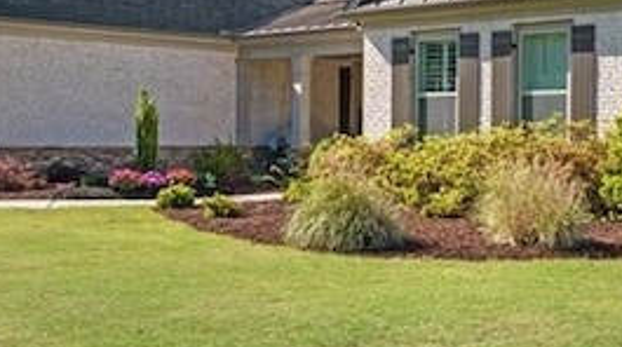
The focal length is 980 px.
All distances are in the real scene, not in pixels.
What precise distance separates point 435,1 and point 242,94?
809 centimetres

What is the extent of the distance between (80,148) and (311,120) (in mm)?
5022

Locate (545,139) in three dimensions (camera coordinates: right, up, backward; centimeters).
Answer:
(338, 49, -1377)

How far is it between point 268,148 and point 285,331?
16424 mm

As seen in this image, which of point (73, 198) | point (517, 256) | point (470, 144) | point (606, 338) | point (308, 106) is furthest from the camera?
point (308, 106)

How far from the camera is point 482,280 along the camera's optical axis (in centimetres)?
889

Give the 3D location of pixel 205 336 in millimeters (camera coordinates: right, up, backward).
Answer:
(-747, -1172, -7251)

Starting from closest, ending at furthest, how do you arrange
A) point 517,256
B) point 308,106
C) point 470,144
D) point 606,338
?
1. point 606,338
2. point 517,256
3. point 470,144
4. point 308,106

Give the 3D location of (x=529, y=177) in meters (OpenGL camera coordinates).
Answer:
(2.54, -0.04, -11.16)

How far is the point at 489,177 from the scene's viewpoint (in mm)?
12366

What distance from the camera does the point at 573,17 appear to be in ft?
48.3

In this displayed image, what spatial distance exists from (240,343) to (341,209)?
4153 millimetres

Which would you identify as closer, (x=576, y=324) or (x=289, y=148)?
(x=576, y=324)

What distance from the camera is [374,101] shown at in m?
18.0

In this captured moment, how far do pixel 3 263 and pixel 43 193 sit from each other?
838 cm

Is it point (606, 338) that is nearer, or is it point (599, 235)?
point (606, 338)

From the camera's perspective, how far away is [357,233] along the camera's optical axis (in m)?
10.9

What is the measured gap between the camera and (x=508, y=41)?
51.4 ft

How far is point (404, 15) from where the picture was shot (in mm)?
17307

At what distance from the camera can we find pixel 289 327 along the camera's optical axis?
24.2 feet

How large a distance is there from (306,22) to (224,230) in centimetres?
1066

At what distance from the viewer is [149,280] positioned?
934cm

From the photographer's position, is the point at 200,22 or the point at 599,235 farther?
the point at 200,22
